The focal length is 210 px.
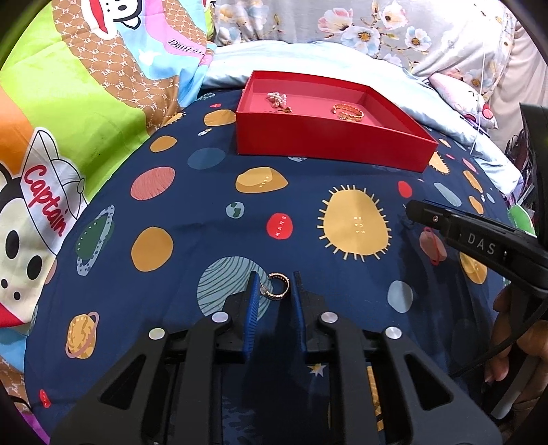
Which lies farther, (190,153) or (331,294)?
(190,153)

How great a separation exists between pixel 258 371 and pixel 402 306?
0.343 ft

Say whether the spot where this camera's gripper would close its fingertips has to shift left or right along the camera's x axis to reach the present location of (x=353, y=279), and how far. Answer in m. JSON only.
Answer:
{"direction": "right", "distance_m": 0.055}

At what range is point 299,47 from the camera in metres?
0.762

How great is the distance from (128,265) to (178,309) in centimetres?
5.4

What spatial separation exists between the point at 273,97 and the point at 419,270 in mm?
330

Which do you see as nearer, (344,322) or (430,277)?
(344,322)

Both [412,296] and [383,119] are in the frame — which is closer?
[412,296]

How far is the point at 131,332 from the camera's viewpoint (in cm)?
9.6

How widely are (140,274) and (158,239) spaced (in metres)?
0.030

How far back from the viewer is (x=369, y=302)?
12.3 centimetres

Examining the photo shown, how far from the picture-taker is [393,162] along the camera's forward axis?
0.215 metres

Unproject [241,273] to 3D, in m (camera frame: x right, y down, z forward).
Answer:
(-0.021, 0.032, 0.131)

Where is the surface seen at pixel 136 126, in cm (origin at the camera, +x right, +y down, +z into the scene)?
(-18.7, -13.1, 22.0)

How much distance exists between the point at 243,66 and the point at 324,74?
0.194 m

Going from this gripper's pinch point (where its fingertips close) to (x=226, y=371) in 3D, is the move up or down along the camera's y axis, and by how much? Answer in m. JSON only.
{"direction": "down", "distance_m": 0.046}

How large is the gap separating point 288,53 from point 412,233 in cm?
85.3

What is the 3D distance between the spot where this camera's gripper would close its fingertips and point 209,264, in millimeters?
43

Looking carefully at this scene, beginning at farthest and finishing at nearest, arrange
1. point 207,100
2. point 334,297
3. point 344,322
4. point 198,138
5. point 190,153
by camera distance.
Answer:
point 207,100
point 198,138
point 190,153
point 334,297
point 344,322

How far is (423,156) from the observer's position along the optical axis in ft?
0.669

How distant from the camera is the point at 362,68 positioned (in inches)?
24.91

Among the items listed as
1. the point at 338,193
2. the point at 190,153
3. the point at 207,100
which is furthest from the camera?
the point at 207,100

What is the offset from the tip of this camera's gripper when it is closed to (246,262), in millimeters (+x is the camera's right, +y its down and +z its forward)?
(-18, -8, 5)

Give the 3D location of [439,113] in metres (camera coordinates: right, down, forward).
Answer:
(0.489, -0.322, 0.415)

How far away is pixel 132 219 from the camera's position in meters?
0.149

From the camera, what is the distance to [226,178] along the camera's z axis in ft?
0.613

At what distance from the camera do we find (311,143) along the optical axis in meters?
0.201
